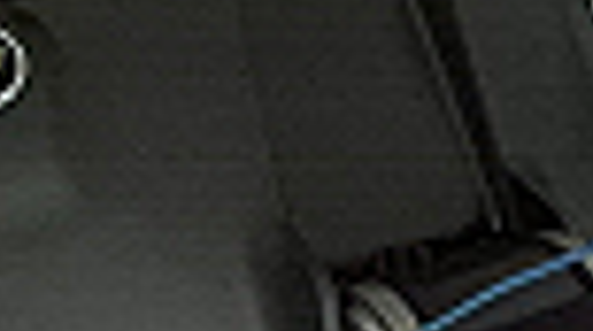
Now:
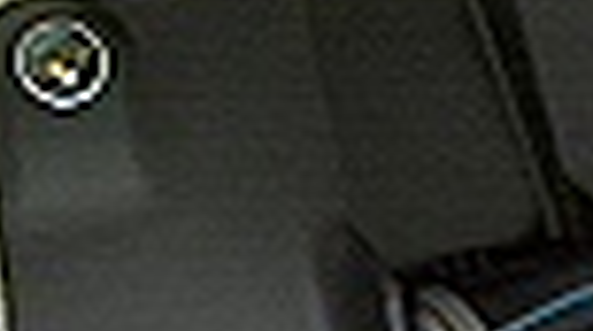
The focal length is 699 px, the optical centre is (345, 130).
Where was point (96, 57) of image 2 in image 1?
[11, 58]
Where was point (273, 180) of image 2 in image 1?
[204, 180]
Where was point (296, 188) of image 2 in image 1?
[228, 188]
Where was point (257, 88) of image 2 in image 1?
[186, 86]
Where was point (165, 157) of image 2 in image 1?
[90, 160]
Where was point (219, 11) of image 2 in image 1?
[144, 8]
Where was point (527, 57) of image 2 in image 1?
[462, 50]
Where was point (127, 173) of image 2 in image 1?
[49, 177]
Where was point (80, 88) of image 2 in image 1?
out of view
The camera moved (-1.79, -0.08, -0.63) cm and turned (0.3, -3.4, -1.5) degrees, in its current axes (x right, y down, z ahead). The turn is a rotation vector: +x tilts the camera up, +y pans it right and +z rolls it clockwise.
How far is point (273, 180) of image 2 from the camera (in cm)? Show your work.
Same point in image 1: (204, 180)
Lens distortion: small
Without the rotation = (204, 180) rotated by (-0.3, 3.4, 1.5) degrees = (245, 180)
Shift in x = 245 − 273 = -28 px
Pixels from centre = 245 − 345 = -100 px
Depth = (focal length × move right − pixels from centre × move ahead) / shift = (699 × (-1.79) − (-100) × (-0.63)) / (-28) = (-1251.21 − 63) / (-28) = -1314.21 / (-28) = 46.9 cm
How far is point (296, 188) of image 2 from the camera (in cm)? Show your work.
Same point in image 1: (228, 188)
Lens distortion: small
Without the rotation = (228, 188) rotated by (-0.3, 3.4, 1.5) degrees = (269, 189)
Shift in x = 269 − 296 = -27 px
Pixels from centre = 269 − 345 = -76 px
Depth = (focal length × move right − pixels from centre × move ahead) / shift = (699 × (-1.79) − (-76) × (-0.63)) / (-27) = (-1251.21 − 47.88) / (-27) = -1299.09 / (-27) = 48.1 cm
